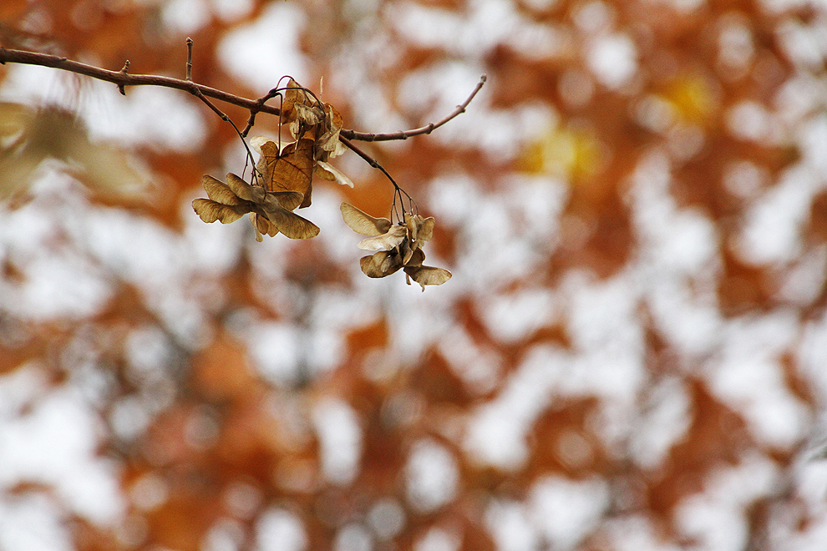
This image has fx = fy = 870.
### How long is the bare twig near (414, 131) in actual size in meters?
0.066 meters.

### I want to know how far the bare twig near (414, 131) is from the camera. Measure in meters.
0.393 meters.

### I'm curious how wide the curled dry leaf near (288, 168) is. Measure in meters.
0.029 meters.

